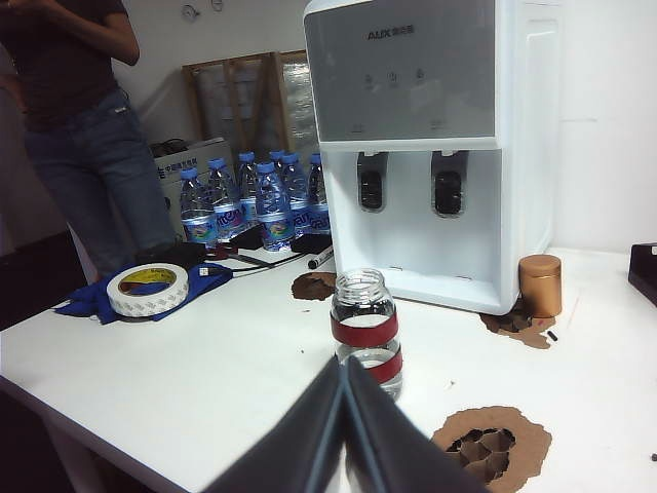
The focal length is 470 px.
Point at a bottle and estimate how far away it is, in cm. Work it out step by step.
Position in the image: (272, 202)
Edge pixels: (265, 163), (280, 249)
Span in the image = √((280 − 265)² + (249 − 163)²) = 87 px
True span ≈ 16.4 cm
Depth = focal length × true span ÷ span in the image = 470 × 16.4 ÷ 87 = 88.6 cm
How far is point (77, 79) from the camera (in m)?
1.345
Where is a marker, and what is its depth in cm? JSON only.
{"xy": [318, 259], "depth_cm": 79.8}
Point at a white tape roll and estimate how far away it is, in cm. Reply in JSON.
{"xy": [130, 305], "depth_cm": 66.6}
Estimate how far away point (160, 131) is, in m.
2.745
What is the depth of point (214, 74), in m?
2.653
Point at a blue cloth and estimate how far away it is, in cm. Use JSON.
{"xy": [89, 300], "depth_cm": 75.4}
